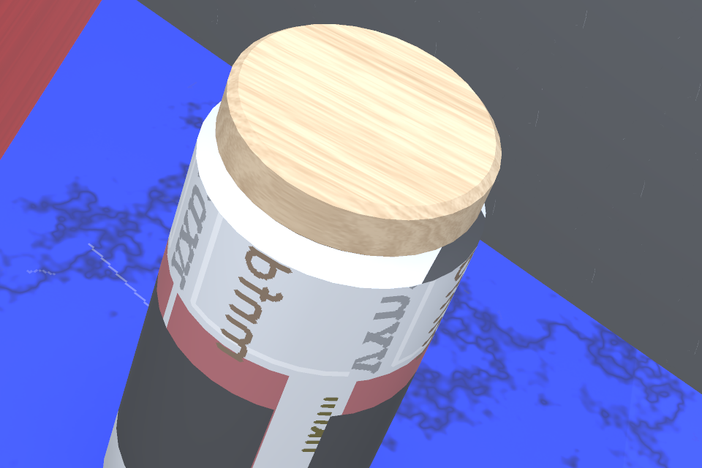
Along the viewing direction, how far away is the jar near (308, 256)? No need to be exact.
0.33 m
Looking at this photo, what's the depth of the surface at (400, 44)? No need to be exact.
0.36 m
From where this photo was taken, how far away is the surface at (287, 75)? No need to be exact.
0.34 m
Looking at this photo, would you say the surface at (478, 88) is nearer to the camera than the surface at (424, 235)?
nope
